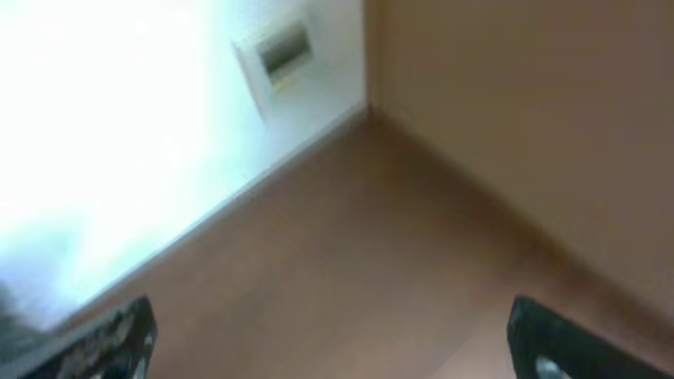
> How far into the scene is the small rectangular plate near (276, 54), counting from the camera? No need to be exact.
around 471 millimeters
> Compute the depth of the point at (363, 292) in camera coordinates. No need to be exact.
around 529 millimeters
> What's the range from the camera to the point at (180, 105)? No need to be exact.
around 428 millimeters
